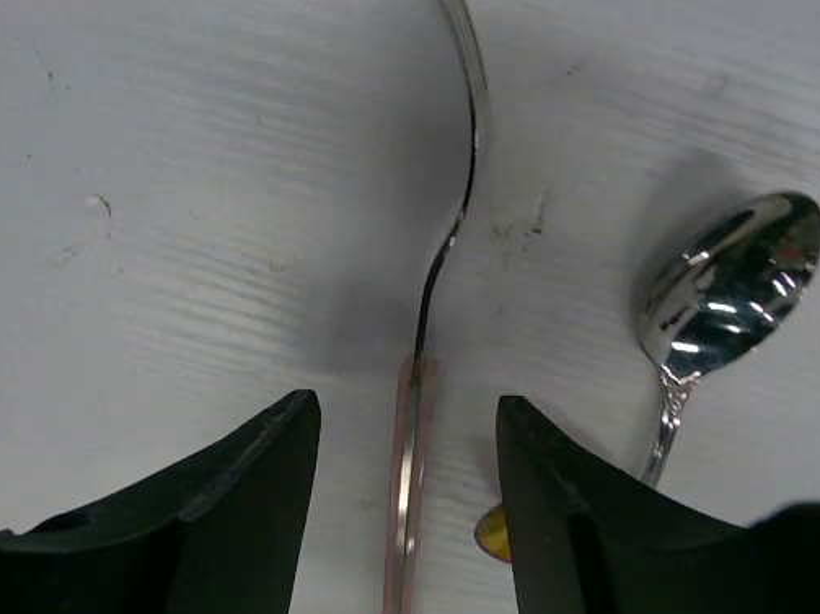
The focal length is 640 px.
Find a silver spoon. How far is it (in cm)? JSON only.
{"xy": [739, 279], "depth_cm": 12.9}
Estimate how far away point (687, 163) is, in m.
0.137
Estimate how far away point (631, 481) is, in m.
0.092
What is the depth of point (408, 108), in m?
0.131
